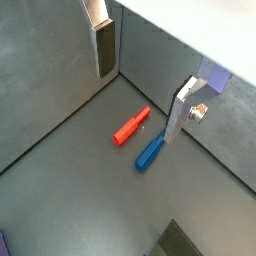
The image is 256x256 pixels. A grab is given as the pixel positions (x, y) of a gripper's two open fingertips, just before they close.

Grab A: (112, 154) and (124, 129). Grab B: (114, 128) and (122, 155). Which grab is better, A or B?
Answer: B

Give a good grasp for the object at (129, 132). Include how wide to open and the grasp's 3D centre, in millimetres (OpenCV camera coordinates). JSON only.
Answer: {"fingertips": [[124, 123], [138, 136]], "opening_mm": 41, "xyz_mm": [14, 1, 351]}

